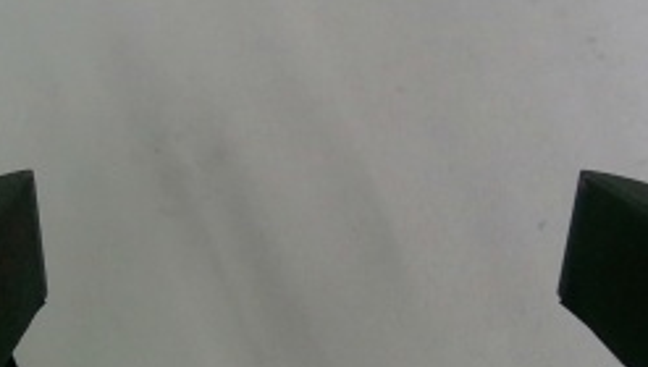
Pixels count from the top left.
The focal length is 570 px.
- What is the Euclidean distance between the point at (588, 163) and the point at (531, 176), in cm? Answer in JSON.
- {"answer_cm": 1.8}
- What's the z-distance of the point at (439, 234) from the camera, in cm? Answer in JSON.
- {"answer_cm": 18.1}
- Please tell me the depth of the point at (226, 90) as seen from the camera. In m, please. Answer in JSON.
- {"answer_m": 0.172}
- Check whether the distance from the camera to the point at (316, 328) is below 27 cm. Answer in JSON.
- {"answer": true}
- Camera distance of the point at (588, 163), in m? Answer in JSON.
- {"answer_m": 0.184}
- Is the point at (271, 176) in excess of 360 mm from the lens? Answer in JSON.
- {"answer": false}
